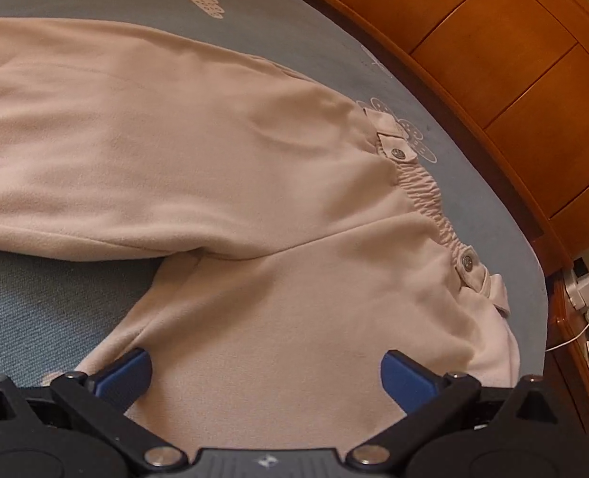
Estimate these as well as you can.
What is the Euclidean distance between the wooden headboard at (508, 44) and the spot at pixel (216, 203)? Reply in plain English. roughly 82 centimetres
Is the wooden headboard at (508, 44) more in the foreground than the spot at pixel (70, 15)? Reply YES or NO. NO.
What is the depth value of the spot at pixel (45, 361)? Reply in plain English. Approximately 11 centimetres.
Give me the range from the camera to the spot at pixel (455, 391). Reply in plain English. 8 centimetres, roughly.
